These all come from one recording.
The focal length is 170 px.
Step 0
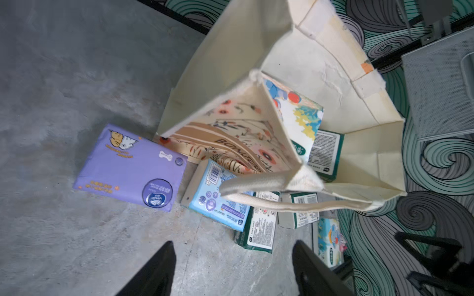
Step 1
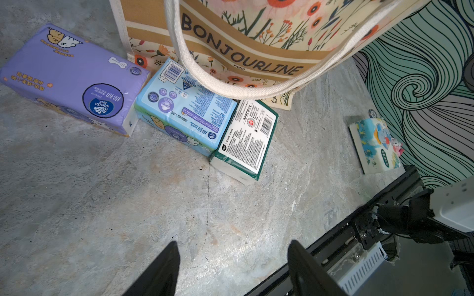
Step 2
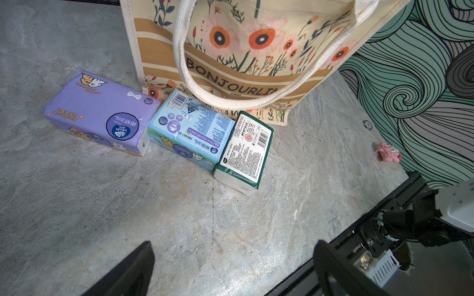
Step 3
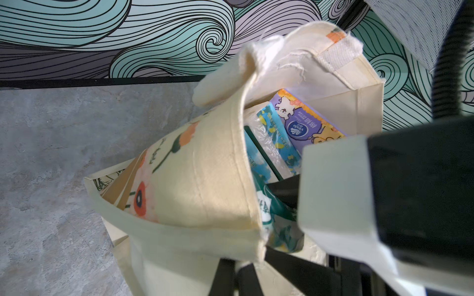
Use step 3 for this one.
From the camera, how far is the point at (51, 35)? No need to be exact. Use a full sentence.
The point at (51, 35) sits 323 millimeters from the camera.
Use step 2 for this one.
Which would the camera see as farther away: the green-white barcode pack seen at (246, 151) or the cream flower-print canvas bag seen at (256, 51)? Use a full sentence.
Of the green-white barcode pack seen at (246, 151) and the cream flower-print canvas bag seen at (256, 51), the more remote from the camera is the green-white barcode pack.
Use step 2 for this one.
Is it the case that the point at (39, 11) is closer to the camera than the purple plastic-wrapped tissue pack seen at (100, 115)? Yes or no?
No.
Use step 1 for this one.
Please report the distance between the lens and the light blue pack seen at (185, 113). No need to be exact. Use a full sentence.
The camera is separated from the light blue pack seen at (185, 113) by 261 millimeters.
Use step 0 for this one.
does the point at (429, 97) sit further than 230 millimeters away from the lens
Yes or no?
Yes.
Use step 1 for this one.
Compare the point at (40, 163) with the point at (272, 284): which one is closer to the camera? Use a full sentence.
Checking the point at (40, 163) against the point at (272, 284), the one with less depth is the point at (40, 163).
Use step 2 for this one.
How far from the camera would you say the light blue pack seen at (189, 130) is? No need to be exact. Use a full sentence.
The light blue pack seen at (189, 130) has a depth from the camera of 304 millimeters.
